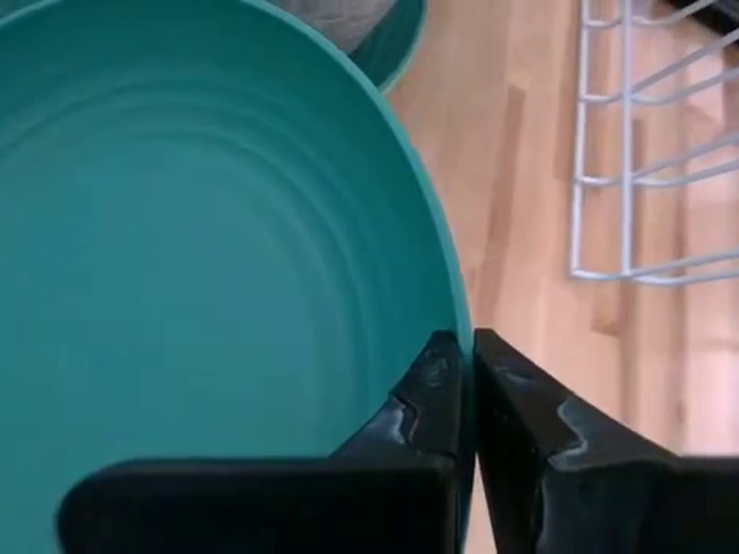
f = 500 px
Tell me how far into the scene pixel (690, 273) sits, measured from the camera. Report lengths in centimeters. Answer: 37.3 cm.
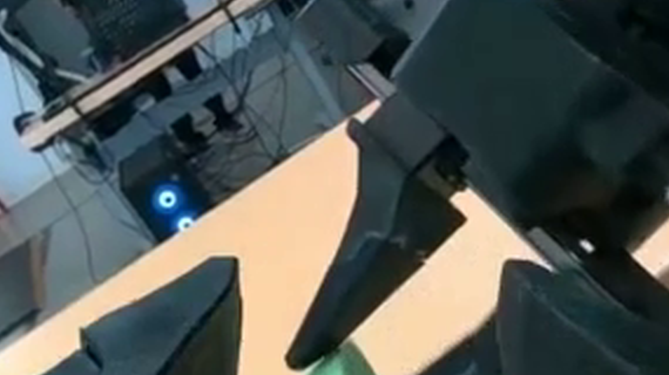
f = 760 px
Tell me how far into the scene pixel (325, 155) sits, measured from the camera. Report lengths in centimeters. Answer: 116.1 cm.
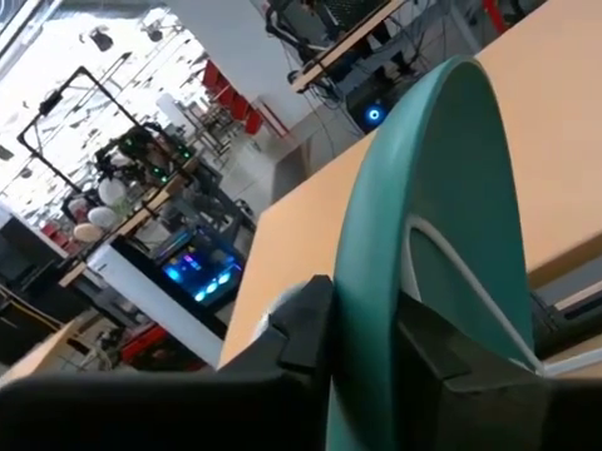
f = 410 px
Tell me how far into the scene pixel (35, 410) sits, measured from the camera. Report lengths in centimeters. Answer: 3.6 cm.
